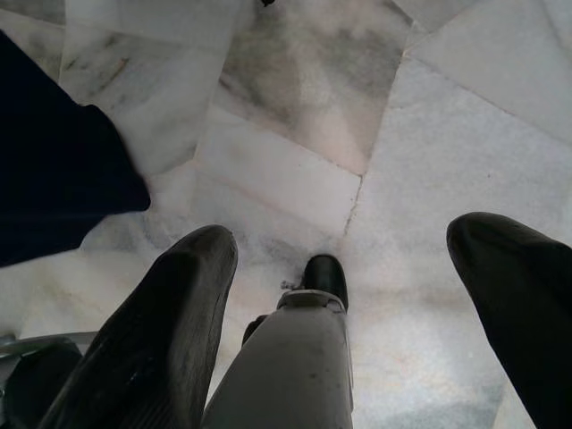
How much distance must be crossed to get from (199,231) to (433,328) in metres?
0.60

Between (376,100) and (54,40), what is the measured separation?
24.76 inches

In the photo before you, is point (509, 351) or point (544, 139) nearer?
point (509, 351)

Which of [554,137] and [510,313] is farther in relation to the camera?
[554,137]

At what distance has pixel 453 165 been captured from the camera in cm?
60.1

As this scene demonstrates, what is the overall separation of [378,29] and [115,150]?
0.51 metres

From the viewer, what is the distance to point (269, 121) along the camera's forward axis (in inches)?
25.10

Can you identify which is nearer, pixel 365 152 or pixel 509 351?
pixel 509 351

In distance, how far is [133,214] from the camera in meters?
0.66

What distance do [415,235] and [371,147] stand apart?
16.6 cm

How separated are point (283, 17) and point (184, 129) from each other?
26.7 cm

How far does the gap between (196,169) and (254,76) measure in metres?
0.20

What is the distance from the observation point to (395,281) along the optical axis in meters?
0.61

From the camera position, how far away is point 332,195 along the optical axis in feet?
2.03

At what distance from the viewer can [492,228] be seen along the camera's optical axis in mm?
86

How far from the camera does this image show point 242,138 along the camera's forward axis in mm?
642

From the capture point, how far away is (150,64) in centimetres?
67.0

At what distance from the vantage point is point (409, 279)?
0.60 metres

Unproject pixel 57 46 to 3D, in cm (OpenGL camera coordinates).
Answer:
(-44.7, 31.7, -69.7)

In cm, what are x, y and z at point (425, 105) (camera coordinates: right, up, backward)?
(23.3, 17.6, -60.8)

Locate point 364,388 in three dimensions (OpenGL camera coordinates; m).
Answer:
(0.129, -0.301, -0.609)
